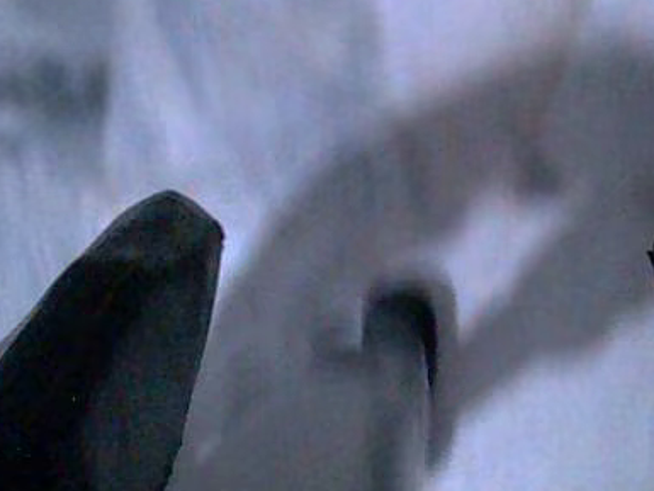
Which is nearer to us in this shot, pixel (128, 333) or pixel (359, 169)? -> pixel (128, 333)
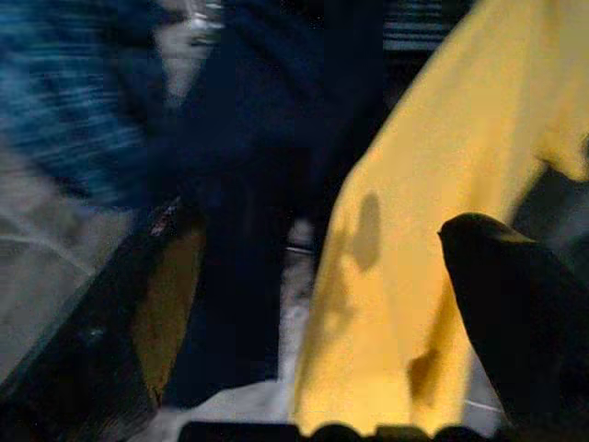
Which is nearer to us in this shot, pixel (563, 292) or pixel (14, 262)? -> pixel (563, 292)
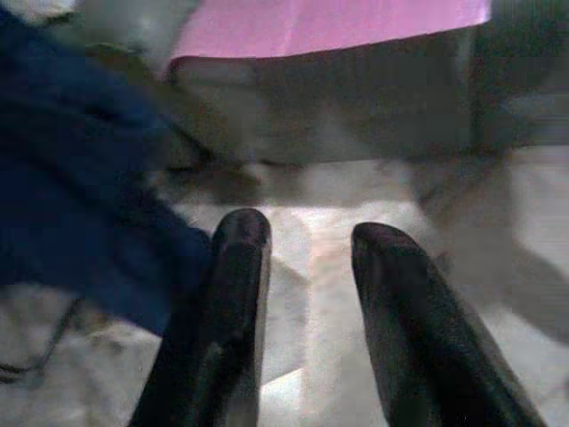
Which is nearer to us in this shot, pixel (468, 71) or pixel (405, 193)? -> pixel (468, 71)
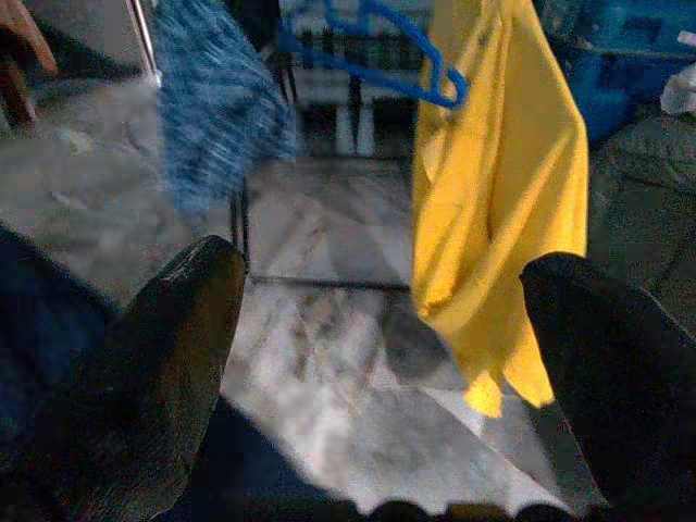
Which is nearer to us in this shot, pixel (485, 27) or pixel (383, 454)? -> pixel (485, 27)
